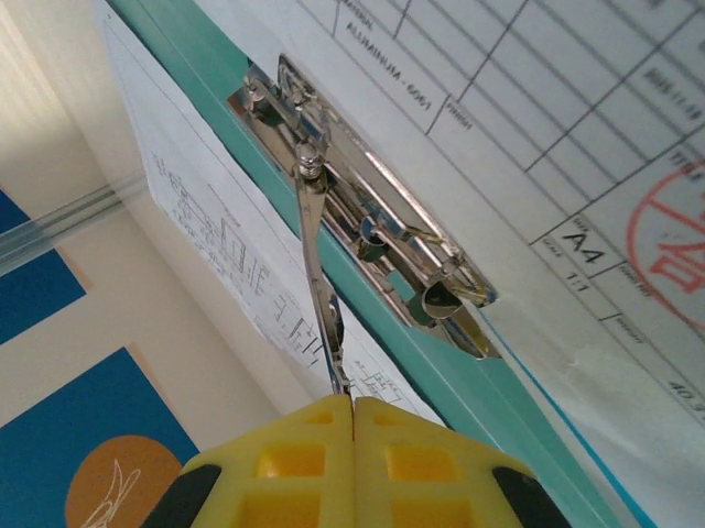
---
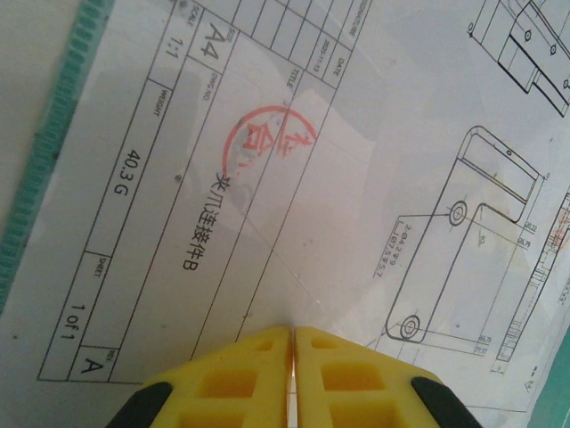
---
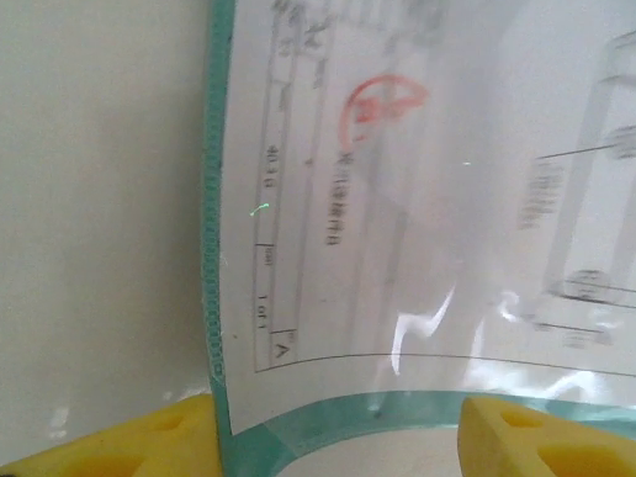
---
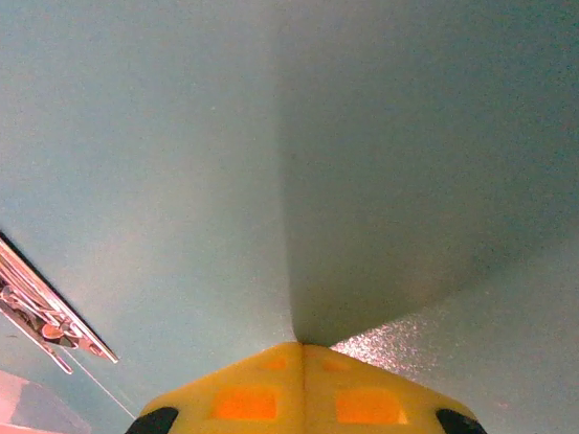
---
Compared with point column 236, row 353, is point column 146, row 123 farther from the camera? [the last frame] No
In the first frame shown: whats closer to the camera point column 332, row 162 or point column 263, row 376 Point column 332, row 162
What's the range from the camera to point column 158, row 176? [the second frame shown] 6.8cm
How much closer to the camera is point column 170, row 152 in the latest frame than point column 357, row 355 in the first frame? 11.0cm
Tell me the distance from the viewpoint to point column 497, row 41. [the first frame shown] 5.6cm
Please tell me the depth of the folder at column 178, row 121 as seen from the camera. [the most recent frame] 6.4cm
